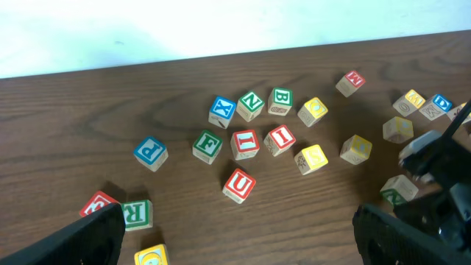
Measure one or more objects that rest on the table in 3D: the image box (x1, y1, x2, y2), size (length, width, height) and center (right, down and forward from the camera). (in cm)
- wooden letter block: [222, 169, 256, 204]; [3.3, 3.1, 3.1]; [0.3, 7.1, 31.0] cm
- wooden letter block: [134, 136, 169, 172]; [3.3, 3.2, 3.2]; [-10.8, 3.1, 31.0] cm
- wooden letter block: [193, 130, 222, 165]; [3.3, 3.2, 3.1]; [-3.8, 2.3, 32.6] cm
- wooden letter block: [230, 130, 260, 160]; [3.5, 3.2, 3.2]; [1.1, 2.0, 33.6] cm
- wooden letter block: [294, 144, 328, 175]; [3.2, 3.2, 3.2]; [10.6, 4.1, 34.3] cm
- wooden letter block: [263, 124, 296, 157]; [3.2, 3.1, 3.1]; [6.3, 1.5, 34.8] cm
- wooden letter block: [208, 96, 236, 129]; [3.3, 3.2, 3.2]; [-2.0, -2.7, 35.3] cm
- wooden letter block: [340, 135, 372, 165]; [3.4, 3.1, 3.1]; [18.1, 2.8, 36.2] cm
- wooden letter block: [236, 91, 264, 122]; [3.3, 3.1, 3.2]; [2.2, -3.6, 36.6] cm
- wooden letter block: [268, 88, 293, 116]; [3.5, 3.2, 3.2]; [6.8, -4.5, 37.8] cm
- wooden letter block: [297, 97, 328, 127]; [3.2, 3.1, 3.2]; [12.2, -2.9, 37.9] cm

